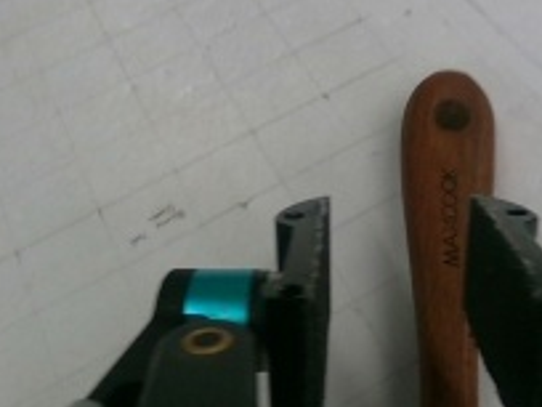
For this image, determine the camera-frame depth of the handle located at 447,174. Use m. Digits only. 0.130
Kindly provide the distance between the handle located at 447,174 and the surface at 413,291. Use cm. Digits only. 2.8
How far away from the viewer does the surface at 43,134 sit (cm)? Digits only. 18.0
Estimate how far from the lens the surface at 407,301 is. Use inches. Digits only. 5.3
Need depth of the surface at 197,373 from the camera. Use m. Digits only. 0.064
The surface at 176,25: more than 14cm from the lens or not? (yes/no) Yes.
